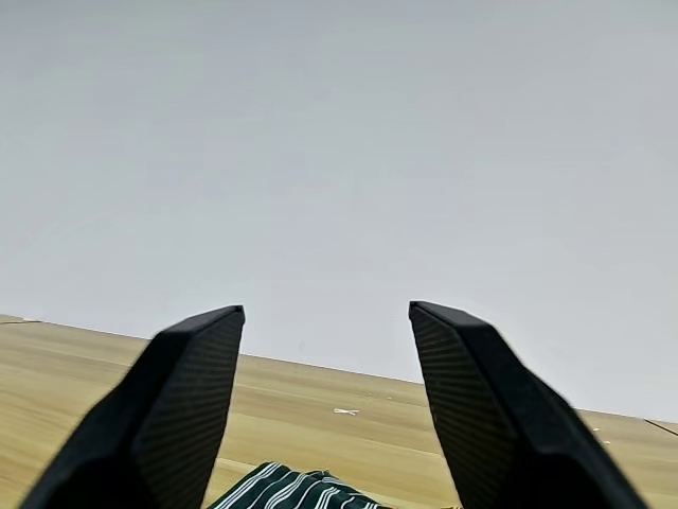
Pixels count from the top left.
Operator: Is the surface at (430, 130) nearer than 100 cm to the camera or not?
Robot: yes
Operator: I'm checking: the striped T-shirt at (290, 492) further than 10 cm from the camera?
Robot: yes
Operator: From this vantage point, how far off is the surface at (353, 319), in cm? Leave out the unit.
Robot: 56.4
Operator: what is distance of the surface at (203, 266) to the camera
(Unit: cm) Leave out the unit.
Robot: 61.2
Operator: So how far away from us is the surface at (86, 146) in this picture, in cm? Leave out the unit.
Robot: 62.9
